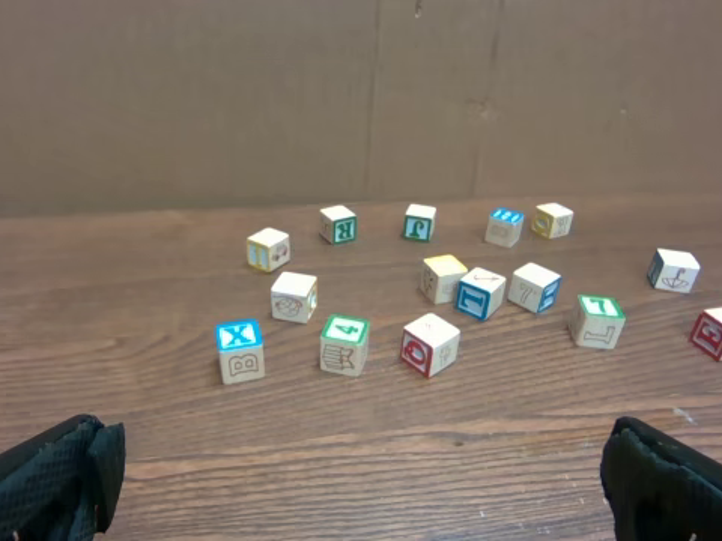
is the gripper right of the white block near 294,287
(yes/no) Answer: Yes
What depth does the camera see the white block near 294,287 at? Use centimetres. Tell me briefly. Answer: Depth: 40.0 centimetres.
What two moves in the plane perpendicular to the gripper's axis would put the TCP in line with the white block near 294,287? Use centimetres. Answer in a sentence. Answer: It's 4.1 centimetres to the left and 11.6 centimetres down in the gripper's frame.
